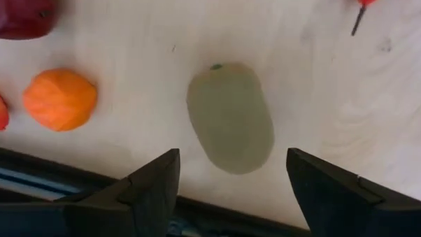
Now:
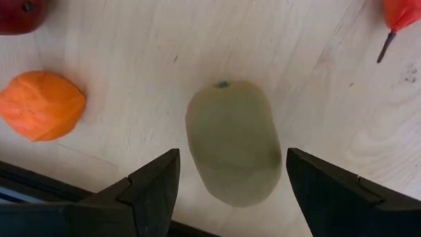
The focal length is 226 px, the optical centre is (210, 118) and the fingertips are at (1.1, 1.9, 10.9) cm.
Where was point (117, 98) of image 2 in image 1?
[125, 87]
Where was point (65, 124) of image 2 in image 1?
[81, 115]
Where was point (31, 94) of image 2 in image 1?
[50, 89]
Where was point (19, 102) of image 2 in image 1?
[41, 98]
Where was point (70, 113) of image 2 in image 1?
[85, 104]
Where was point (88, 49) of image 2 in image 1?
[96, 46]
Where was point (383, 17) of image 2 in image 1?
out of view
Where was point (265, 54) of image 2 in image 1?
[253, 35]
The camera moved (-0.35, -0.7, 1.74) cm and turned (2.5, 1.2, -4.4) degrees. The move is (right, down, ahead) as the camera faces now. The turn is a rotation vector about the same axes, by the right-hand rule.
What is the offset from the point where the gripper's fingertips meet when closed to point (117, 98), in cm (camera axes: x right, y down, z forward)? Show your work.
Match in image 1: (125, 87)
Lens distortion: small
With the camera's turn undone = (125, 87) rotated by (-2.5, -1.2, 4.4) degrees = (122, 90)
Parallax in y = 90 - 98 = -8 px, too small to triangulate
Estimated depth: about 14.8 cm
Right of the camera = (x - centre x) * depth / focal length = (117 - 210) * 14.8 / 226 = -6.1 cm
Down from the camera = (y - centre y) * depth / focal length = (98 - 118) * 14.8 / 226 = -1.3 cm
From the fingertips = (right, down, depth) - fingertips = (-6.1, -1.3, 14.8) - (1.1, 1.9, 10.9) = (-7.2, -3.2, 3.9) cm
Between the fingers? no
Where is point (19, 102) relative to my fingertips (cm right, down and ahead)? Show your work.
Match in image 1: (41, 98)
Lens distortion: small
With the camera's turn undone = (41, 98) rotated by (-2.5, -1.2, 4.4) degrees = (36, 94)
Parallax in x = 36 - 19 = 17 px
Pixels from centre = 36 - 210 = -174 px
Depth = (focal length * move right - pixels from centre * move ahead) / parallax = (226 * (-0.35) - (-174) * 1.74) / 17 = (-79.1 - (-302.76)) / 17 = 223.66 / 17 = 13.2 cm
Right of the camera = (x - centre x) * depth / focal length = (19 - 210) * 13.2 / 226 = -11.2 cm
Down from the camera = (y - centre y) * depth / focal length = (102 - 118) * 13.2 / 226 = -0.9 cm
From the fingertips = (right, down, depth) - fingertips = (-11.2, -0.9, 13.2) - (1.1, 1.9, 10.9) = (-12.3, -2.8, 2.3) cm
Between the fingers? no
